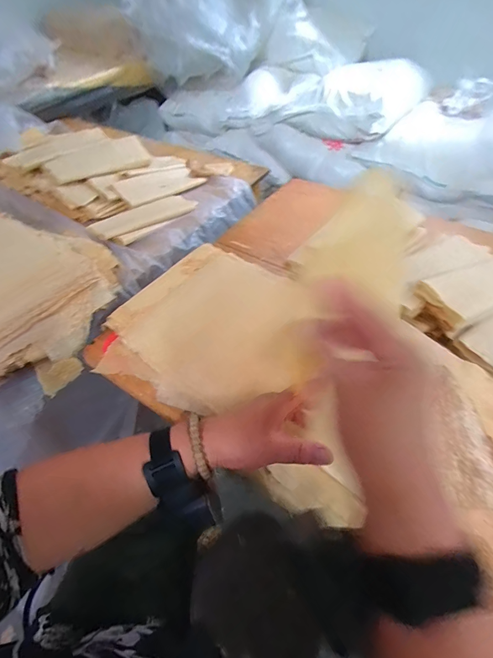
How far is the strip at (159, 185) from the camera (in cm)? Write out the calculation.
Endpoints: (123, 200), (206, 178)
Real size ≈ 24.5 cm
Apparent size = sqrt((206 - 123)^2 + (200 - 178)^2) = 86 px
Focal length ≈ 320 px
Depth = focal length * real size / apparent size = 320 * 24.5 / 86 = 91.2 cm
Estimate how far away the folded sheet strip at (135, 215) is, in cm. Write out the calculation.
Endpoints: (93, 234), (193, 201)
Real size ≈ 26.7 cm
Apparent size = sqrt((193 - 93)^2 + (234 - 201)^2) = 105 px
Depth = focal length * real size / apparent size = 320 * 26.7 / 105 = 81.4 cm
